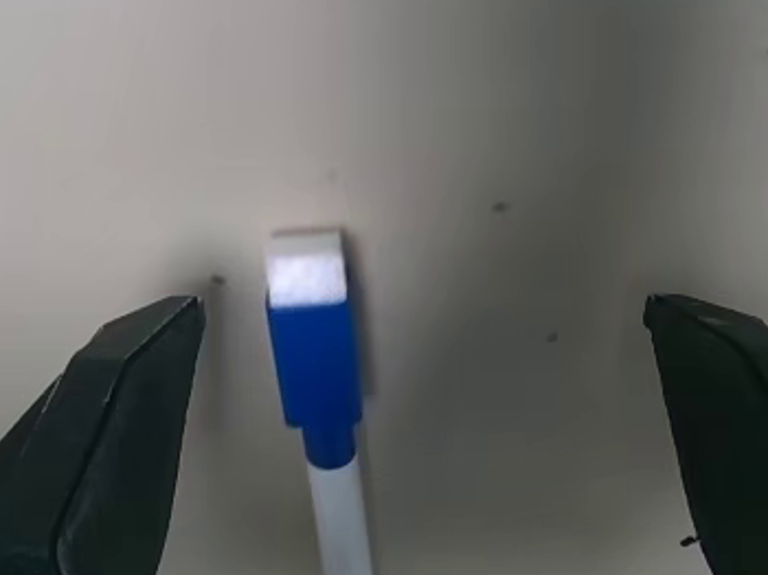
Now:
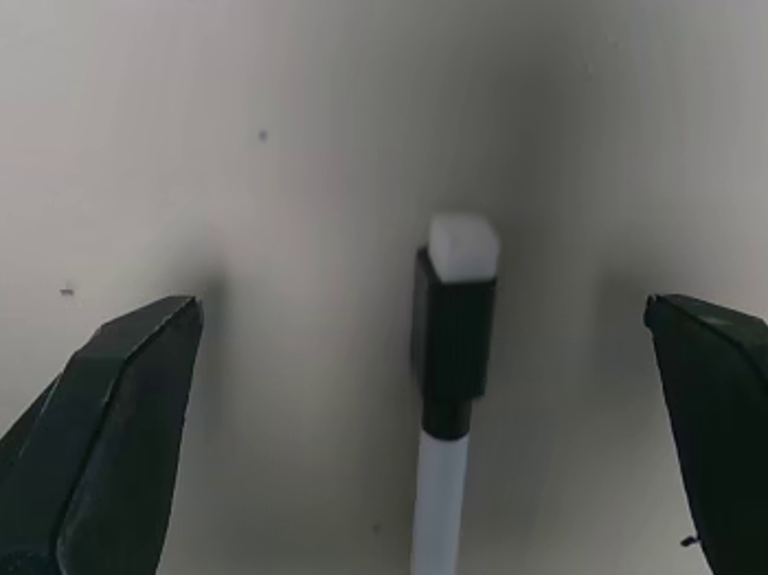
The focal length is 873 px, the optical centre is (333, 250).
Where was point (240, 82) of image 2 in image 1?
out of view
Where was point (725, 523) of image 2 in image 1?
on the gripper
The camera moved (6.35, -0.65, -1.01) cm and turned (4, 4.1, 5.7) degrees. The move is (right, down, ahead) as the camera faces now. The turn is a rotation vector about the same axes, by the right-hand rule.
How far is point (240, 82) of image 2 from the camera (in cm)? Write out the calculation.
Same point in image 1: out of view, so can't triangulate
Estimated depth ≈ 12.8 cm
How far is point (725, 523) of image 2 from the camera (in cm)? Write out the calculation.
Same point in image 1: it moves with the camera, so can't triangulate
Estimated depth ≈ 10.0 cm
